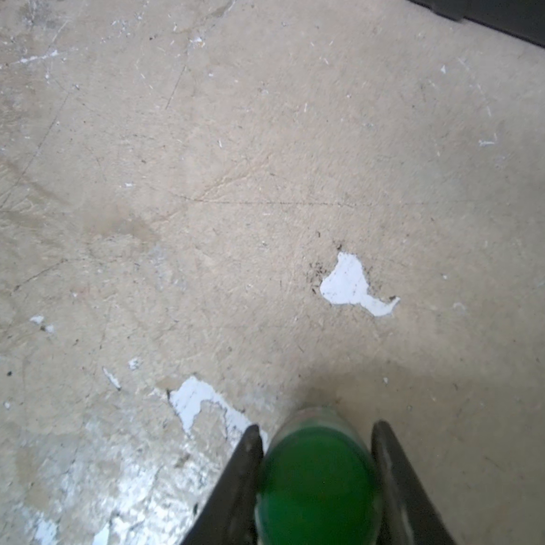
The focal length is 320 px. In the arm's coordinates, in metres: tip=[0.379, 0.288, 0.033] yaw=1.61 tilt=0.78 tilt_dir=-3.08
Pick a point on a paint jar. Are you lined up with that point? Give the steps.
Paint jar: at (316, 479)
Where the gripper would land if lowered straight down: (314, 443)
Error right in the picture ≈ 0.001 m
Error up in the picture ≈ -0.005 m
Picture right, in the arm's axes = (cos(yaw), sin(yaw)) = (cos(1.61), sin(1.61)) = (-0.039, 0.999)
Picture up, in the arm's axes = (-sin(yaw), cos(yaw)) = (-0.999, -0.039)
Move = error right * picture right + error up * picture up = 0.001 * (-0.039, 0.999) + (-0.005) * (-0.999, -0.039) = (0.005, 0.001) m
New position = tip + move = (0.379, 0.288) + (0.005, 0.001) = (0.384, 0.289) m
Distance to move = sqrt(0.005^2 + 0.001^2) = 0.005 m
Lined up (within 0.02 m)? 0.005 < 0.02, so yes
